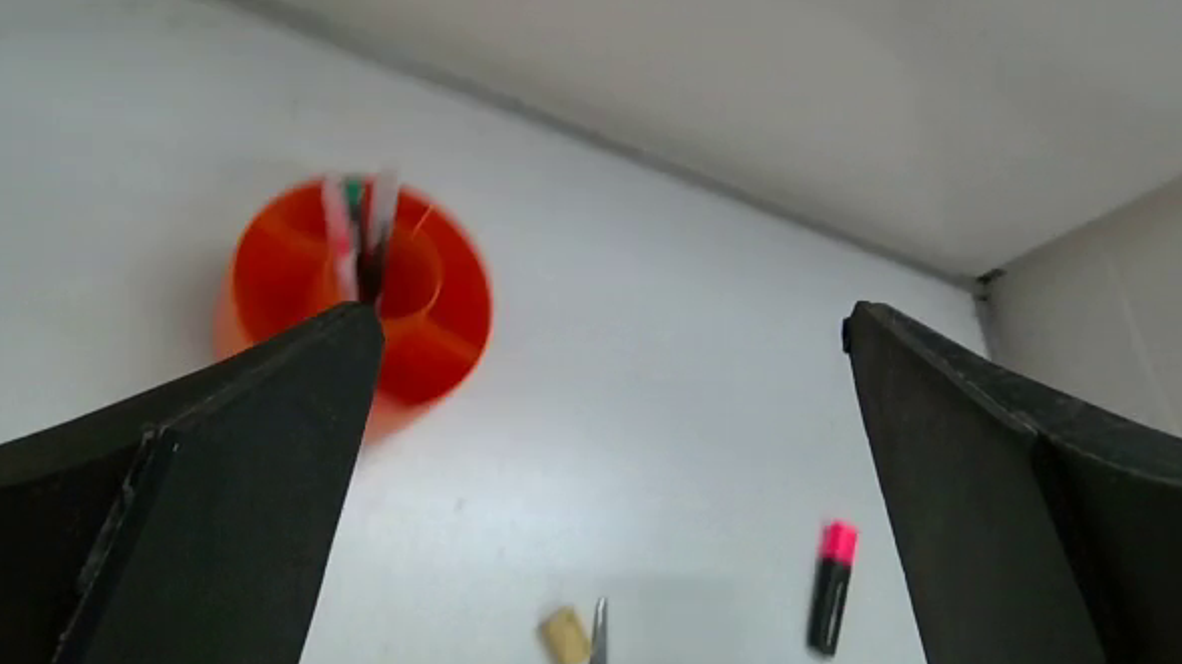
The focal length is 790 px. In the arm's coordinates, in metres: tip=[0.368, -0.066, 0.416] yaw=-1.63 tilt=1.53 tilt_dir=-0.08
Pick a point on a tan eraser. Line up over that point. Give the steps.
Tan eraser: at (564, 636)
Where the gripper would land: (240, 631)
Offset right in the image ≈ 0.189 m
Offset up in the image ≈ 0.012 m
Image right, in the arm's axes = (cos(yaw), sin(yaw)) = (cos(-1.63), sin(-1.63)) = (-0.059, -0.998)
Image up, in the arm's axes = (-sin(yaw), cos(yaw)) = (0.998, -0.059)
Move = offset right × image right + offset up × image up = 0.189 × (-0.059, -0.998) + 0.012 × (0.998, -0.059) = (0.001, -0.189) m
Target = tip + move = (0.368, -0.066) + (0.001, -0.189) = (0.369, -0.255) m
Distance to move = √(0.001² + (-0.189)²) = 0.189 m
Already lined up (within 0.02 m)? 0.189 ≥ 0.02, so no
